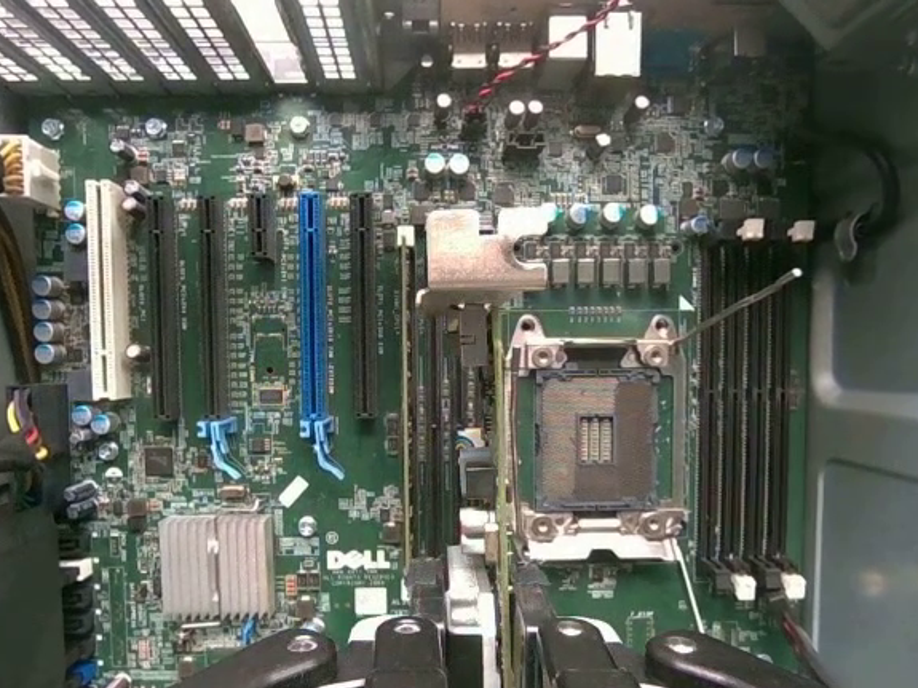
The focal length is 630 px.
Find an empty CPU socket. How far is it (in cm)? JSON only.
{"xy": [594, 434], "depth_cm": 26.2}
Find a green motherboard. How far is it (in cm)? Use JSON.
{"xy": [273, 344], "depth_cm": 26.0}
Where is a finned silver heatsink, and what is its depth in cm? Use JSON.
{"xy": [217, 564], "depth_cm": 25.8}
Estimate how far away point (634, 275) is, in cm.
25.6
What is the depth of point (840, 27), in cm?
20.1
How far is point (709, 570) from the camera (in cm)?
25.7
